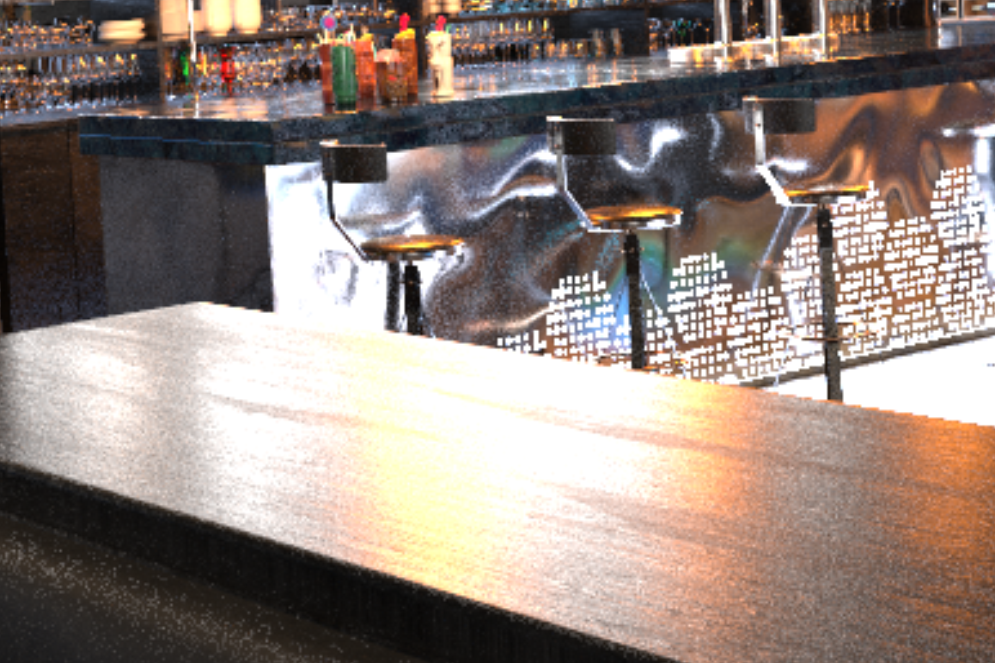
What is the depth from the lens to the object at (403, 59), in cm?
777.8
